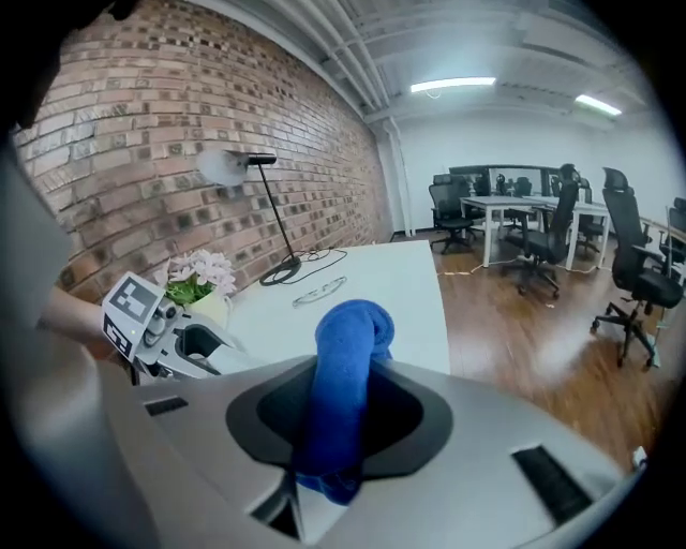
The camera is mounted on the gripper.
The blue cloth at (x=346, y=365) is how far from the surface at (x=464, y=154), in meters?
Answer:
Approx. 4.14 meters.
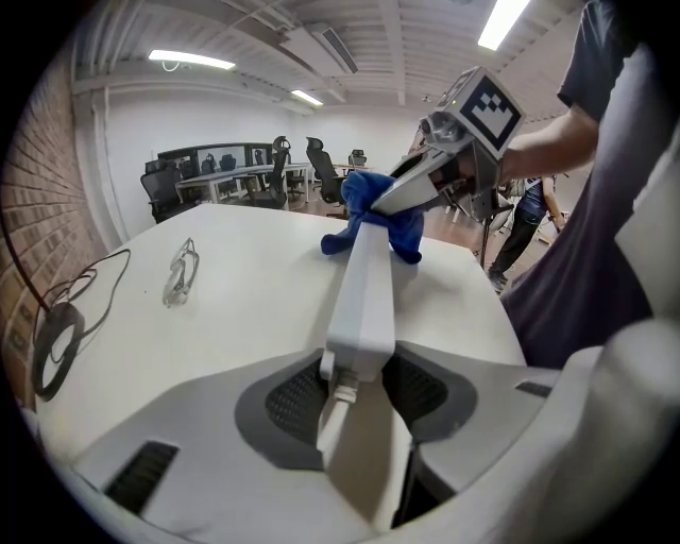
The surface at (x=461, y=186) is how far from the power strip at (x=363, y=289), in meters?
Answer:
Approx. 0.16 meters.
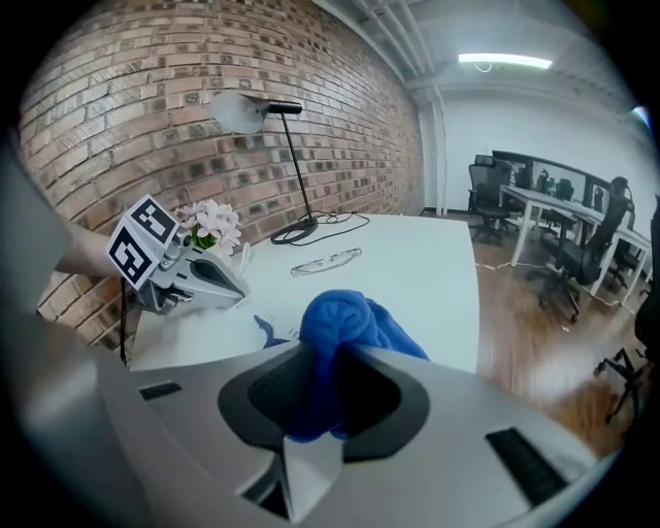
The surface at (x=202, y=146) is how far from the surface at (x=305, y=152), in meters?
Answer:
Approx. 0.42 meters.
